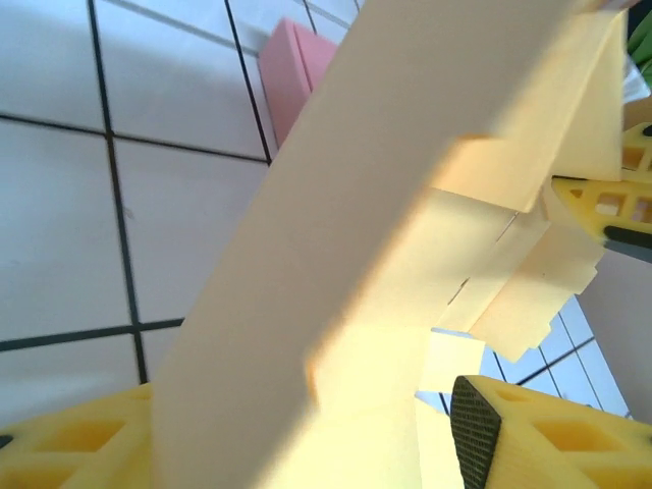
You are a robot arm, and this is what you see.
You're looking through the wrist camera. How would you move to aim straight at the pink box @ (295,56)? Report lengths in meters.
left by 0.022 m, up by 0.067 m
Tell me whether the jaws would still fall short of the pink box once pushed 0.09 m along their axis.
yes
